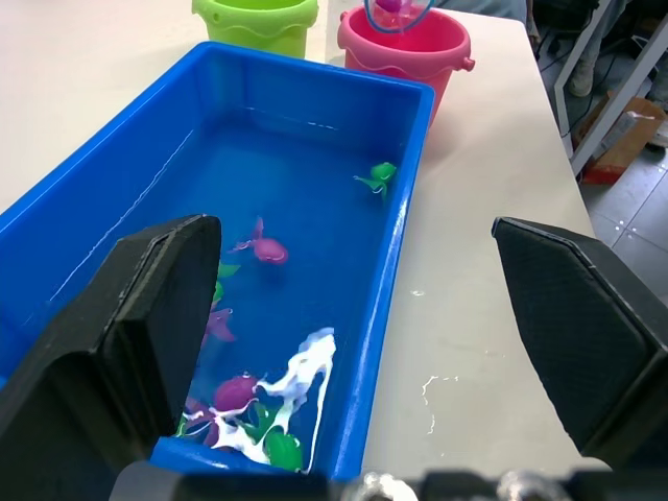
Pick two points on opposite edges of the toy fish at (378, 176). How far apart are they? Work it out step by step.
Actual size ≈ 2.6 cm
Opposite edges: (370, 187), (389, 163)
Size in the image = √((389 - 370)² + (187 - 163)²) = 31 px
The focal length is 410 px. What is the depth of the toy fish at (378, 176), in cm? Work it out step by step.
Distance from the camera = focal length · actual size / size in the image = 410 · 2.6 / 31 = 34.4 cm
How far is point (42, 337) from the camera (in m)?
0.06
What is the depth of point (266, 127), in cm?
36.9
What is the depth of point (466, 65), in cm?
35.7
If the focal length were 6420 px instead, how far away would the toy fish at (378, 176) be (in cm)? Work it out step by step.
Distance from the camera = focal length · actual size / size in the image = 6420 · 2.6 / 31 = 538.5 cm
